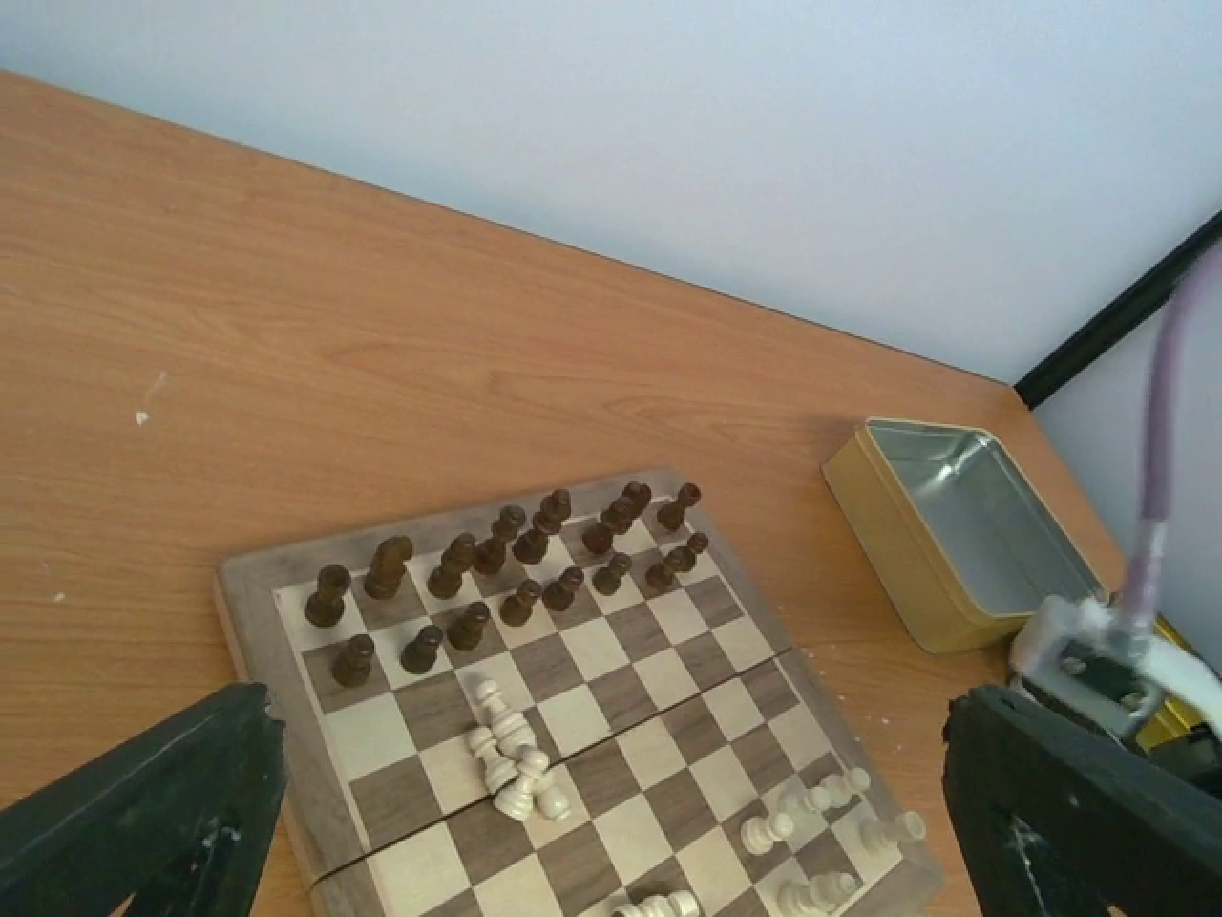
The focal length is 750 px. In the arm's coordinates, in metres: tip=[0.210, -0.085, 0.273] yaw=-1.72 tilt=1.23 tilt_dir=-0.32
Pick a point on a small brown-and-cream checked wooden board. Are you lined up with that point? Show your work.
Small brown-and-cream checked wooden board: pixel (684, 677)
Going straight down, the gripper lands: below the image
Error right in the image: about 0.157 m
Error up in the image: about 0.154 m
Image right, in the arm's axes = (cos(yaw), sin(yaw)) = (cos(-1.72), sin(-1.72)) = (-0.149, -0.989)
Image up, in the arm's axes = (-sin(yaw), cos(yaw)) = (0.989, -0.149)
Move = error right * image right + error up * image up = 0.157 * (-0.149, -0.989) + 0.154 * (0.989, -0.149) = (0.129, -0.178) m
New position = tip + move = (0.210, -0.085) + (0.129, -0.178) = (0.339, -0.263) m
Length of the move = sqrt(0.129^2 + (-0.178)^2) = 0.220 m
Lined up (within 0.02 m)? 0.220 >= 0.02, so no
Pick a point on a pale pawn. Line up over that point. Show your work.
Pale pawn: pixel (760, 831)
Going straight down, the gripper lands: below the image
Error right in the image: about 0.189 m
Error up in the image: about 0.077 m
Image right, in the arm's axes = (cos(yaw), sin(yaw)) = (cos(-1.72), sin(-1.72)) = (-0.149, -0.989)
Image up, in the arm's axes = (-sin(yaw), cos(yaw)) = (0.989, -0.149)
Move = error right * image right + error up * image up = 0.189 * (-0.149, -0.989) + 0.077 * (0.989, -0.149) = (0.048, -0.198) m
New position = tip + move = (0.210, -0.085) + (0.048, -0.198) = (0.258, -0.283) m
Length of the move = sqrt(0.048^2 + (-0.198)^2) = 0.204 m
Already lined up (within 0.02 m)? 0.204 >= 0.02, so no
